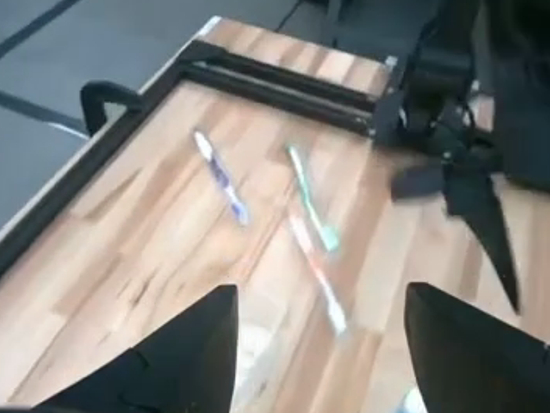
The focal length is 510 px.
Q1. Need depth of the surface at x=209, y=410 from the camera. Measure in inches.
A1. 3.1 in

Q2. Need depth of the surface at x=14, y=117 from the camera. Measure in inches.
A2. 79.6 in

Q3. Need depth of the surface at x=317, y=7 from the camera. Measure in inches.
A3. 104.0 in

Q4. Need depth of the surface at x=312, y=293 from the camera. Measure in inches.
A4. 22.2 in

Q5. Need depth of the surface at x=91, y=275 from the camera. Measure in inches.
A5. 22.0 in

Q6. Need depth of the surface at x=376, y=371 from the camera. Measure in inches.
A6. 20.1 in

